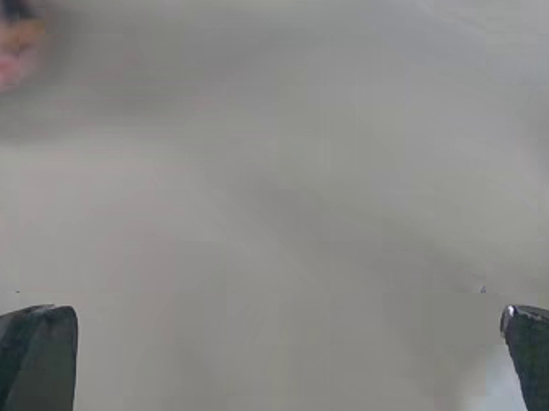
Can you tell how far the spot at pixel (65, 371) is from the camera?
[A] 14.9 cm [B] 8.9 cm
B
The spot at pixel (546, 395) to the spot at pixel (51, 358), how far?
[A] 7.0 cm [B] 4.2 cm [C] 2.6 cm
A
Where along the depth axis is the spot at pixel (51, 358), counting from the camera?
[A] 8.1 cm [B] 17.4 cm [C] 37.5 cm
A
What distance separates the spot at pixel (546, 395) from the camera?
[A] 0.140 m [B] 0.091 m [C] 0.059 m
B
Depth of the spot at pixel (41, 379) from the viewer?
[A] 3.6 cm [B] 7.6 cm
B
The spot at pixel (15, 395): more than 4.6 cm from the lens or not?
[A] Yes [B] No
A
